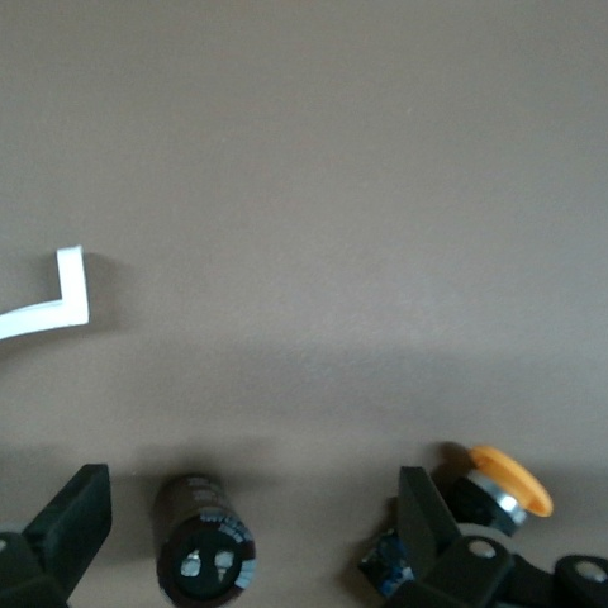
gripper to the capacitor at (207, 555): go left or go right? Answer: Left
